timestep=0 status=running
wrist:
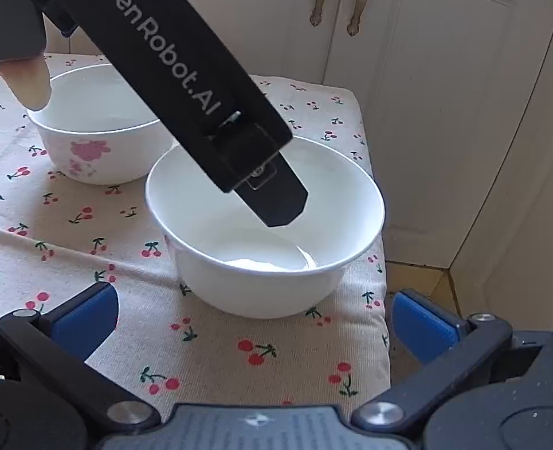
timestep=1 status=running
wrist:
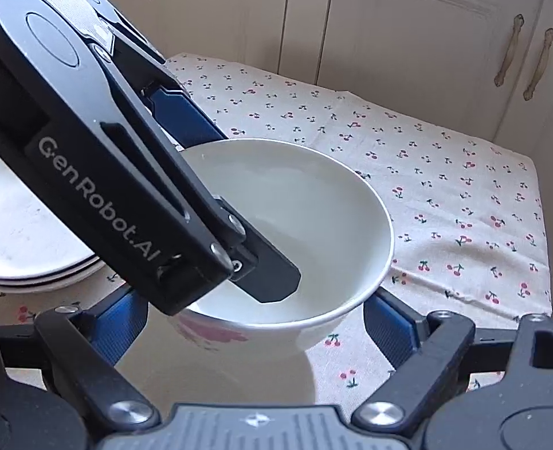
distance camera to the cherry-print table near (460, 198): 0.42 meters.
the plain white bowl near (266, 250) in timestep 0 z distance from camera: 0.24 meters.
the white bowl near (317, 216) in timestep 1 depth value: 0.19 meters.
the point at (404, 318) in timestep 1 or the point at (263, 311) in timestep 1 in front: The point at (404, 318) in timestep 1.
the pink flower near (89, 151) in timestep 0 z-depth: 0.22 meters.
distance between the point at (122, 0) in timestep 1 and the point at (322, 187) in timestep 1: 0.95 meters.
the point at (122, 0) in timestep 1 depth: 0.88 meters.
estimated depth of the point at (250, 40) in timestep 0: 0.64 meters.
